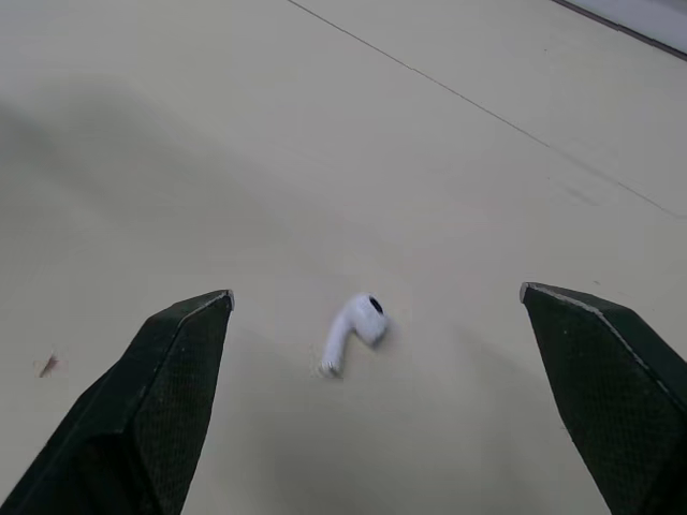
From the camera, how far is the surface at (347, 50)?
10.4 inches
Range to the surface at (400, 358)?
5.7 inches
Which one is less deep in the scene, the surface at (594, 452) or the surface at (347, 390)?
The surface at (594, 452)
